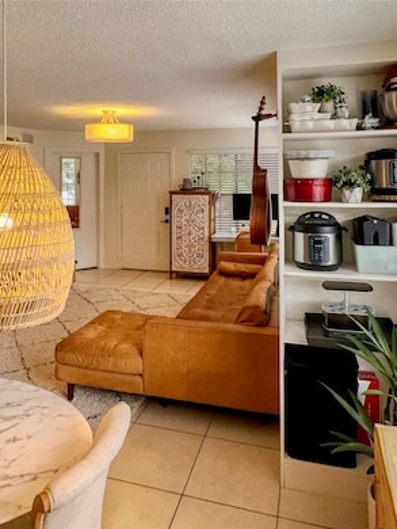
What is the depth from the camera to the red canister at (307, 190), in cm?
230.5
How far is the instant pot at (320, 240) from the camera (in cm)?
229.7
